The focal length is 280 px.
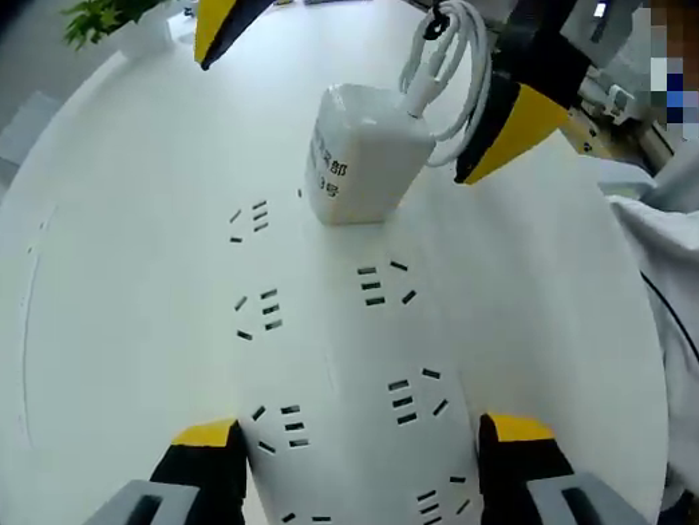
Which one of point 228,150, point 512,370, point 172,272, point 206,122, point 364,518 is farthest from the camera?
point 206,122

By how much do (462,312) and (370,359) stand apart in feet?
0.20

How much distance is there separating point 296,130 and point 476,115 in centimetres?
14.9

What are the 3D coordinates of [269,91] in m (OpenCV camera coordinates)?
(-0.075, -0.162, 0.224)

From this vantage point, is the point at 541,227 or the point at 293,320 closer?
the point at 293,320

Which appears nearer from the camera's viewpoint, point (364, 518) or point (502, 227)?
point (364, 518)

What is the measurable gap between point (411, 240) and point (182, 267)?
130 millimetres

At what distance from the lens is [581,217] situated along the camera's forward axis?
0.515ft

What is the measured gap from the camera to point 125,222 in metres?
0.17

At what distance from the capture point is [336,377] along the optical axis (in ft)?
0.30

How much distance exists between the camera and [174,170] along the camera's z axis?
186mm

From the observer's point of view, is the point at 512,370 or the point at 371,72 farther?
the point at 371,72

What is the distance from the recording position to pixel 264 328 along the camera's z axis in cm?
10.1

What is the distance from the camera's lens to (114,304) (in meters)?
0.14

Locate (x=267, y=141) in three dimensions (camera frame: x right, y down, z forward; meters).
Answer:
(-0.060, -0.090, 0.190)

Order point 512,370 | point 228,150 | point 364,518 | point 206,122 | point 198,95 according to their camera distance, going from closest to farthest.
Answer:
point 364,518 → point 512,370 → point 228,150 → point 206,122 → point 198,95

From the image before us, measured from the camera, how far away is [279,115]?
0.669 feet

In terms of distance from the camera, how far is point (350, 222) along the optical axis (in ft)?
0.39

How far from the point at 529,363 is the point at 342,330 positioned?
0.10 m

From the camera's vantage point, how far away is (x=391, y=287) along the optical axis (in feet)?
0.35

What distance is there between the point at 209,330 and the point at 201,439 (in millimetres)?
68

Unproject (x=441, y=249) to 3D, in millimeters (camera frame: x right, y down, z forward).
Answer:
(49, -7, 147)

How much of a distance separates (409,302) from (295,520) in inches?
3.86
